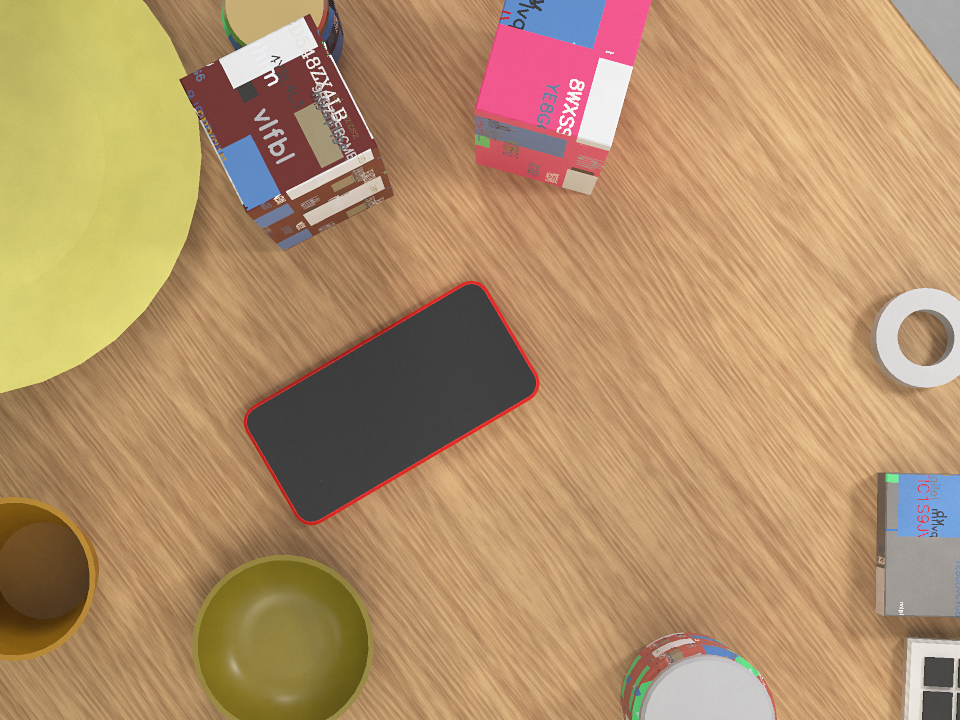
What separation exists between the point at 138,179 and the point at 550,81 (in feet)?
0.981

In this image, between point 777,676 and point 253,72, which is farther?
point 777,676

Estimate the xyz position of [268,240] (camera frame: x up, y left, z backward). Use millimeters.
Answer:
(68, 120, -1281)

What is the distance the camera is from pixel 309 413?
126.9 centimetres

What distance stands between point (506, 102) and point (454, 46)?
0.215 meters

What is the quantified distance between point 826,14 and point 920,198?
118mm

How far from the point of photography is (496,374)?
1.270 meters

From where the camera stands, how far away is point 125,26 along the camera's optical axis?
1.270 meters

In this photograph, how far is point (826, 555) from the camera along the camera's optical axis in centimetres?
127.4

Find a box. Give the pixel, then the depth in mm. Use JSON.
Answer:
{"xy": [289, 134], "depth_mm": 1077}

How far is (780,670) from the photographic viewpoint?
127.1 centimetres

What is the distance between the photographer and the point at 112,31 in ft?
4.174

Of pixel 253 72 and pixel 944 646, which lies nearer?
pixel 253 72

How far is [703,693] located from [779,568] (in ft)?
0.482

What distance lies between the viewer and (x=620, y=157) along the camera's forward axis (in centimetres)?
128.3

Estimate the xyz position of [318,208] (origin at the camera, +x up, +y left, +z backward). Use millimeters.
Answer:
(80, 85, -1181)

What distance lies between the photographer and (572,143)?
3.618 feet
